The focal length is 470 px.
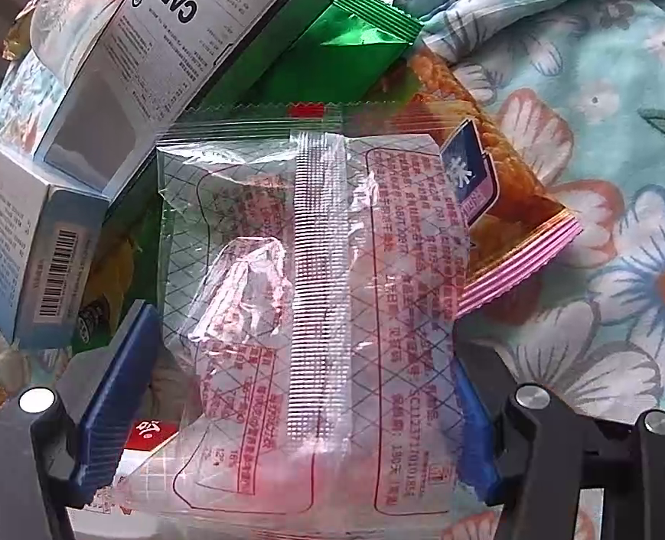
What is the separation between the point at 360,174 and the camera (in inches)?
4.46

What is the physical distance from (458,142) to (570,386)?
8.8 cm

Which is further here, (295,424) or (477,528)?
(477,528)

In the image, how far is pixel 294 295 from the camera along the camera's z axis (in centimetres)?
10.2

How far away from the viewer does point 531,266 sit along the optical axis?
0.138 meters

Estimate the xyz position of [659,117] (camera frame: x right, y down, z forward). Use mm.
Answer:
(118, -47, 131)

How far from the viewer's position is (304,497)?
0.295 ft

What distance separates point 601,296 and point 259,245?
0.106 m

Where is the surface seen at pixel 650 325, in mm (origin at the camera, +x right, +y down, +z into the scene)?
(99, 22, 123)

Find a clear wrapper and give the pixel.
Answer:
(318, 297)

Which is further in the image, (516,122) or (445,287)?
(516,122)

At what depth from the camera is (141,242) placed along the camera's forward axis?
20.0 centimetres

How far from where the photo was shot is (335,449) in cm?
9.1

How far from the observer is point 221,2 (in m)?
0.153

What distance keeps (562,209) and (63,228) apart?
18.0cm

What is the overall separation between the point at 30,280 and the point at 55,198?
0.113 feet

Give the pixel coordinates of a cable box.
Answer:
(180, 30)

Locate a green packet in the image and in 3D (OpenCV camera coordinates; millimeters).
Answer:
(330, 50), at (1, -83, 166)

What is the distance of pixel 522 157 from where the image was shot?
15.6 centimetres

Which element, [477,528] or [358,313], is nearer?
[358,313]

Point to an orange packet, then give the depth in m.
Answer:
(508,220), 0.142 m
